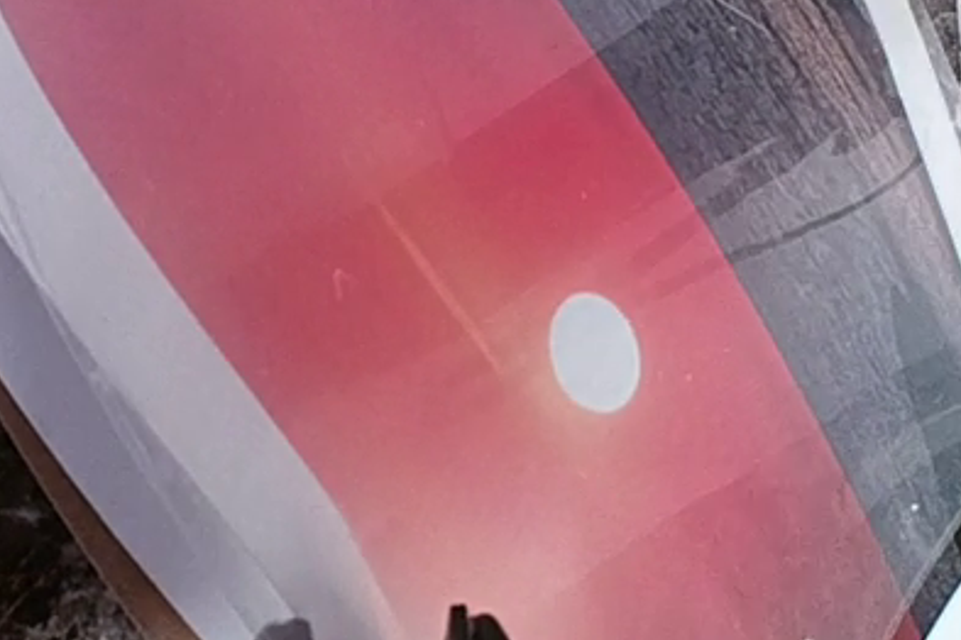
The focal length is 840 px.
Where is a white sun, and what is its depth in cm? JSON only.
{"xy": [595, 352], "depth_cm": 17.1}
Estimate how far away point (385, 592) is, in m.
0.139
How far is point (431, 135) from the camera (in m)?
0.168
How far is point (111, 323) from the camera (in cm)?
13.4
